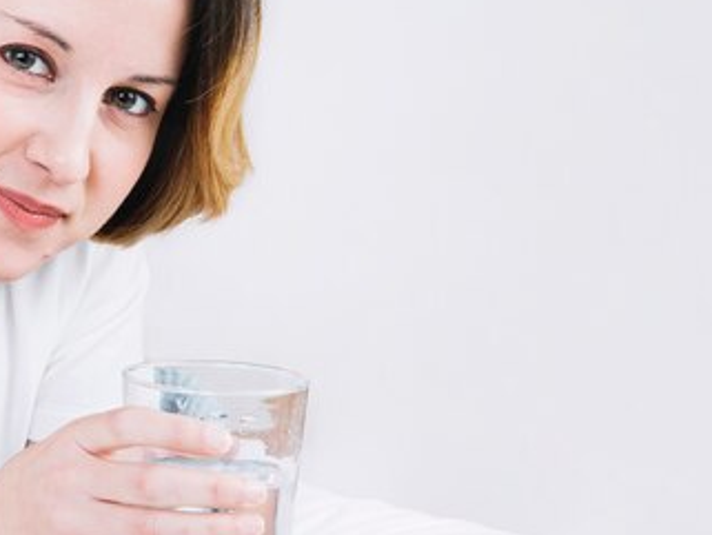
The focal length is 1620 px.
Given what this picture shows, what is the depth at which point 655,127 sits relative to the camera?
2.64m

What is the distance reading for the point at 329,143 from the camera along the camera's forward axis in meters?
2.74

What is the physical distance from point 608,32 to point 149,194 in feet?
4.02

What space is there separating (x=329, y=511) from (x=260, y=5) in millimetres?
579

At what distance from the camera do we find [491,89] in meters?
2.72

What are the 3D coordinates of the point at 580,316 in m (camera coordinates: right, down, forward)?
(0.37, 0.08, 2.72)

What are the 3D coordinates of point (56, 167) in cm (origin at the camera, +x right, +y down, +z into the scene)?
(-25, -8, 134)

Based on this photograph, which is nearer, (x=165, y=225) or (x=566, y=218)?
(x=165, y=225)

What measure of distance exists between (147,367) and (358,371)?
1.74 m

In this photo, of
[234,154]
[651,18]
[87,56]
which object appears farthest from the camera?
[651,18]

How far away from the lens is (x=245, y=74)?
149cm

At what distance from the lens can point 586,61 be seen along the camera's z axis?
2661 millimetres

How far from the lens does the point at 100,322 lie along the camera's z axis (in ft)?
5.61

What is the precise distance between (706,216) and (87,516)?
1712mm

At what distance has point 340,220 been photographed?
2760mm

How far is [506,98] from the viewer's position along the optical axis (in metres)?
2.71

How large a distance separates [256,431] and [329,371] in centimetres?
174

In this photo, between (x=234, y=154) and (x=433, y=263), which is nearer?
(x=234, y=154)

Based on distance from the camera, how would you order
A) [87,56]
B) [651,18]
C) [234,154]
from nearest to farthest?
[87,56] < [234,154] < [651,18]

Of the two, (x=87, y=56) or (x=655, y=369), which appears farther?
(x=655, y=369)

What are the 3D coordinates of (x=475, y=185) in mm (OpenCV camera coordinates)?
(201, -138, 2745)

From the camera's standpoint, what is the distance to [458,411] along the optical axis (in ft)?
9.25

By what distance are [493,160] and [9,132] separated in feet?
4.91
